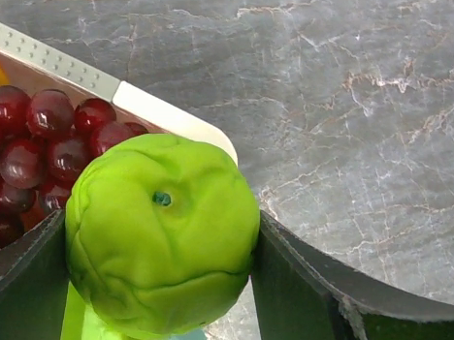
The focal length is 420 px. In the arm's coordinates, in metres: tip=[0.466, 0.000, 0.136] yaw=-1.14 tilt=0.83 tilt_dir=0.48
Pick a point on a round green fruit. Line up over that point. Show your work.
Round green fruit: pixel (159, 209)
Where the gripper would land: (161, 218)
Error right in the image ~ 0.002 m
Error up in the image ~ 0.008 m
Image right, in the arm's axes = (cos(yaw), sin(yaw)) = (cos(-1.14), sin(-1.14)) = (0.418, -0.909)
Image up, in the arm's axes = (-sin(yaw), cos(yaw)) = (0.909, 0.418)
Move = error right * image right + error up * image up = 0.002 * (0.418, -0.909) + 0.008 * (0.909, 0.418) = (0.008, 0.002) m
Goal = tip + move = (0.466, 0.000) + (0.008, 0.002) = (0.474, 0.002) m
Distance to move = sqrt(0.008**2 + 0.002**2) = 0.008 m
Lined up already (within 0.02 m)? 0.008 < 0.02, so yes
